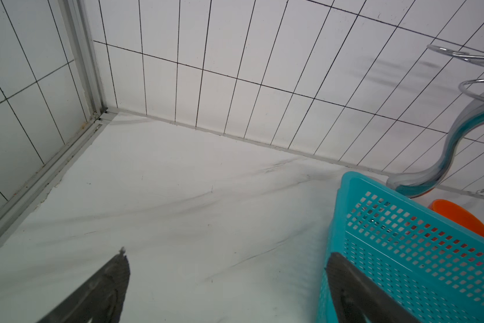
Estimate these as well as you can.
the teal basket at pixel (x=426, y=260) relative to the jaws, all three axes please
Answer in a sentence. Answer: The displacement from the fingertips to the teal basket in the end-effector frame is 0.347 m right, 0.217 m down and 0.152 m forward.
